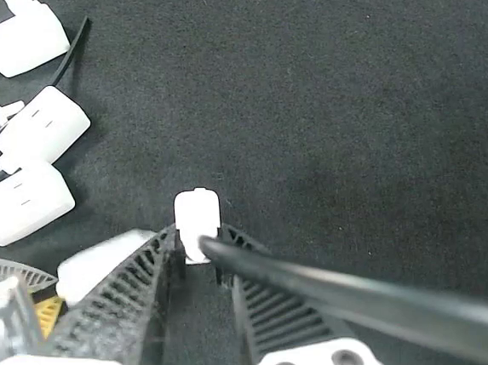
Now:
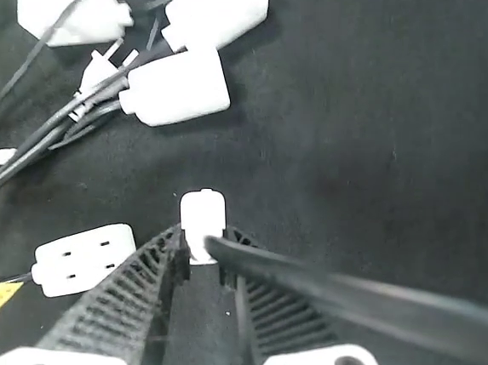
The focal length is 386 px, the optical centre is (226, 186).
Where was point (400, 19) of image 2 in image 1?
[199, 97]
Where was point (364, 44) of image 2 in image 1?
[176, 123]
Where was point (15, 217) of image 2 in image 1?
out of view
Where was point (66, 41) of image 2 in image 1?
out of view
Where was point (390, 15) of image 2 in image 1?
[190, 97]
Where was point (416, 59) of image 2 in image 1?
[220, 123]
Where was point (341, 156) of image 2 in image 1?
hidden
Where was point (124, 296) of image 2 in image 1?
on the gripper
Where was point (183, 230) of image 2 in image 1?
moved
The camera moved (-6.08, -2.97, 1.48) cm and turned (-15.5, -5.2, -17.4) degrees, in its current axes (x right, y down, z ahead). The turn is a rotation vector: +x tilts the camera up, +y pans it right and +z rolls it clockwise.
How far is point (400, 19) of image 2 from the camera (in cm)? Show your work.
Same point in image 1: (199, 97)
Lens distortion: small
Without the rotation = (199, 97) rotated by (15.5, 5.2, 17.4) degrees = (281, -21)
Shift in x = 281 − 400 = -119 px
Pixels from centre = 281 − 226 = 55 px
Depth = (focal length × move right − pixels from centre × move ahead) ÷ shift = (386 × (-6.08) − 55 × 1.48) ÷ (-119) = (-2346.88 − 81.4) ÷ (-119) = -2428.28 ÷ (-119) = 20.4 cm
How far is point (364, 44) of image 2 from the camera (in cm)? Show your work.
Same point in image 1: (176, 123)
Lens distortion: small
Without the rotation = (176, 123) rotated by (15.5, 5.2, 17.4) degrees = (248, 2)
Shift in x = 248 − 364 = -116 px
Pixels from centre = 248 − 226 = 22 px
Depth = (focal length × move right − pixels from centre × move ahead) ÷ shift = (386 × (-6.08) − 22 × 1.48) ÷ (-116) = (-2346.88 − 32.56) ÷ (-116) = -2379.44 ÷ (-116) = 20.5 cm
